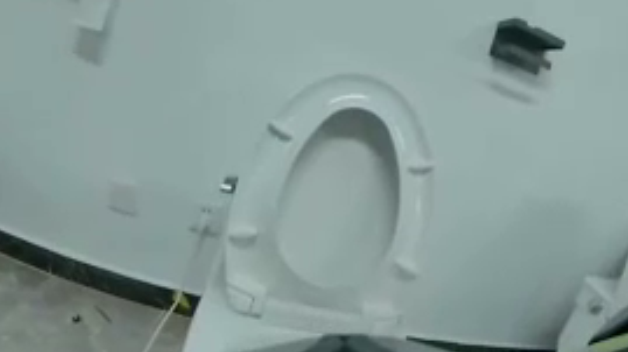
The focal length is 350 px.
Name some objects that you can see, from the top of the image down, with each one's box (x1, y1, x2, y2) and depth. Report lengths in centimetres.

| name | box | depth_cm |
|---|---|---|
| black toilet paper holder | [490, 19, 565, 75] | 88.7 |
| white wall outlet | [107, 179, 138, 217] | 92.1 |
| white wall outlet | [189, 203, 224, 235] | 95.3 |

